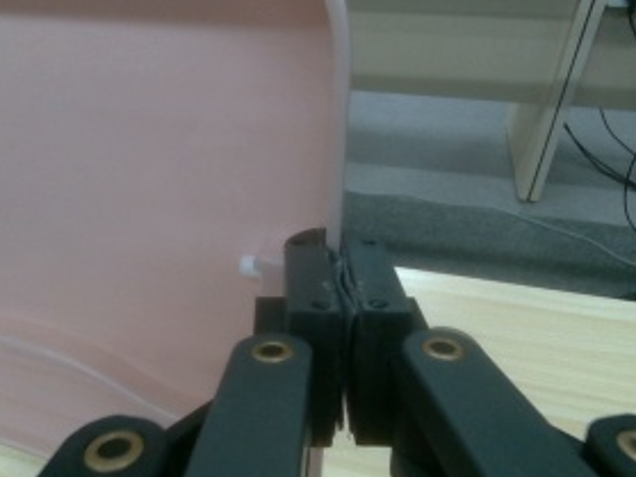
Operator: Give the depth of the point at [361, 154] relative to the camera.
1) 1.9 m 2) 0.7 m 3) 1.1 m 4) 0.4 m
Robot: 1
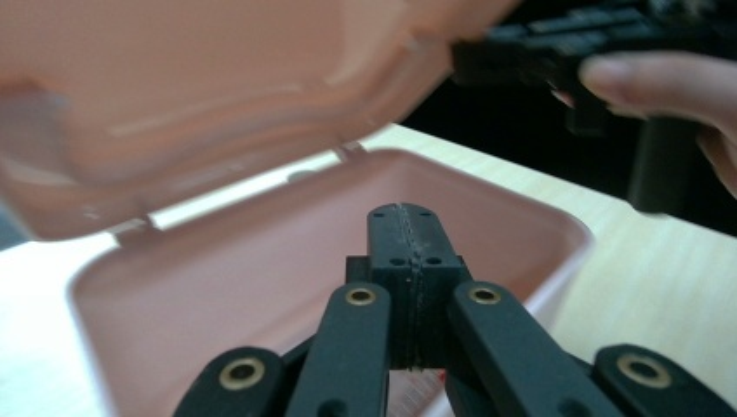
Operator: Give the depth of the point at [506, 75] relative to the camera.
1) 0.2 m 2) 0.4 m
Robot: 1
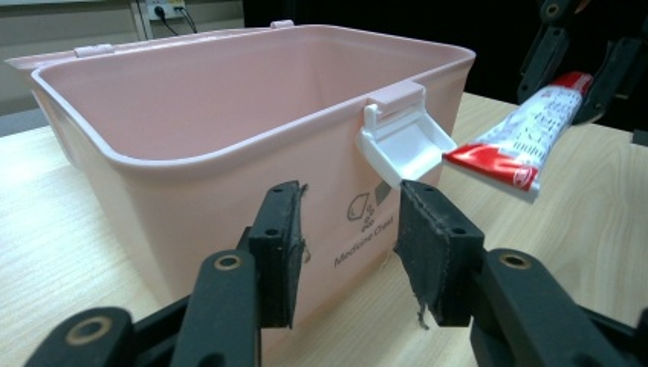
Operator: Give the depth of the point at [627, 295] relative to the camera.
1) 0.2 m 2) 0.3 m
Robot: 1
